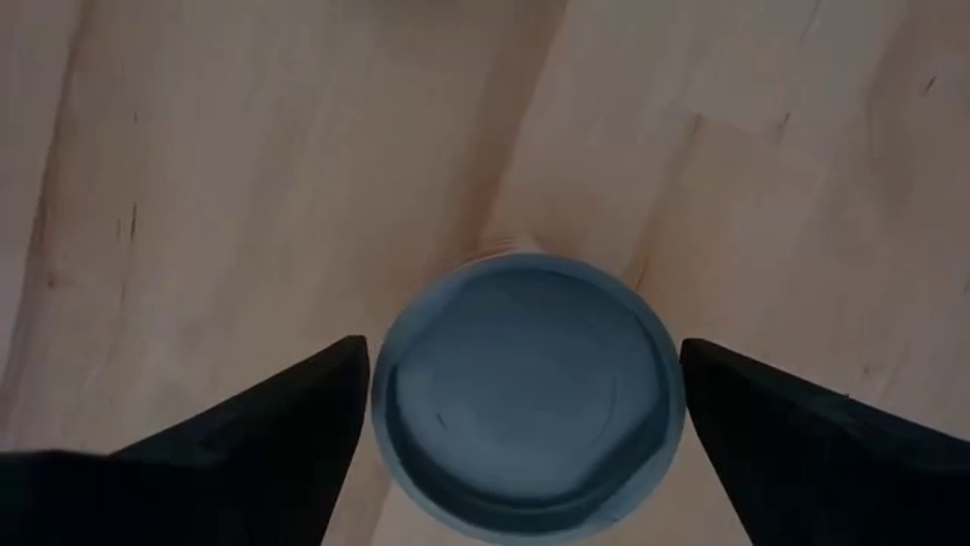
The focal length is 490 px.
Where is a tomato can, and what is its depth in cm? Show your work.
Location: (523, 398)
Edges: (372, 399), (684, 399)
Size in the image = 684 − 372 = 312 px
Actual size ≈ 6.7 cm
Distance from the camera = focal length × actual size / size in the image = 490 × 6.7 / 312 = 10.5 cm
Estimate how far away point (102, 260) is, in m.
0.16
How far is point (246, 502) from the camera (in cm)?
6.1
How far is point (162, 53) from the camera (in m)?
0.15
